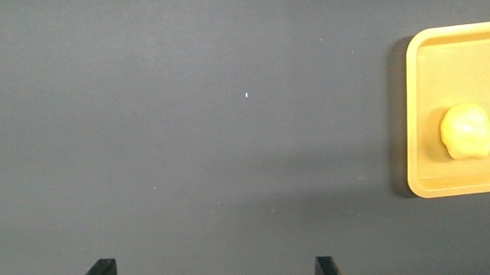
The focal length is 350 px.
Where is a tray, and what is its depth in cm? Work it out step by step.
Position in the image: (458, 64)
Edge pixels: (464, 25), (464, 193)
Apparent size = 193 - 25 = 168 px
Actual size: about 26.4 cm
Distance from the camera = focal length * actual size / apparent size = 350 * 26.4 / 168 = 55.0 cm
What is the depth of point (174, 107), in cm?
55.9
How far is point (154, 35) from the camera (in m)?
0.536
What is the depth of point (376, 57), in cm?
54.1
